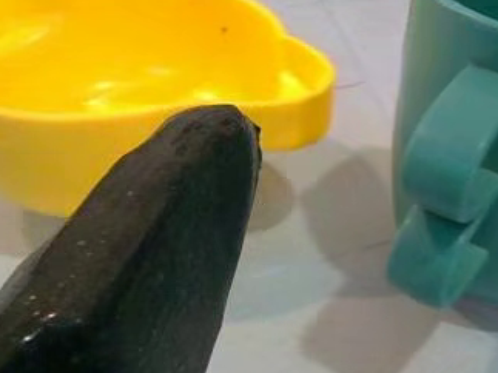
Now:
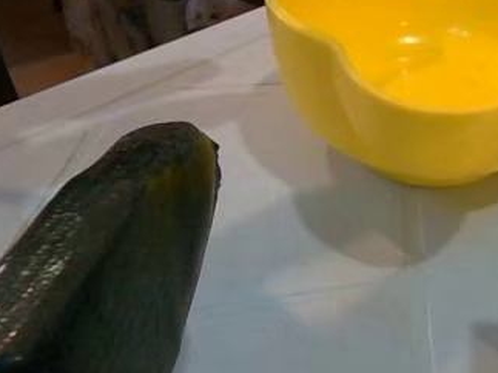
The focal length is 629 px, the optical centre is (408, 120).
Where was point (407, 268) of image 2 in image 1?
hidden
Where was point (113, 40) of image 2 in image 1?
out of view
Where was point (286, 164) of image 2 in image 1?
out of view
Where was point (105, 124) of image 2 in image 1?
out of view
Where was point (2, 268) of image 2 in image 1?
on the gripper
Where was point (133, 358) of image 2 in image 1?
on the gripper
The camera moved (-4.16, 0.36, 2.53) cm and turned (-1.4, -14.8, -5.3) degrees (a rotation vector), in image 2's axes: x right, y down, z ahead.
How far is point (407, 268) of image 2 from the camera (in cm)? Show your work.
Same point in image 1: hidden, so can't triangulate
Depth by eye ≈ 18.1 cm
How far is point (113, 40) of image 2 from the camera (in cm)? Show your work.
Same point in image 1: out of view, so can't triangulate
Depth by eye ≈ 135.2 cm
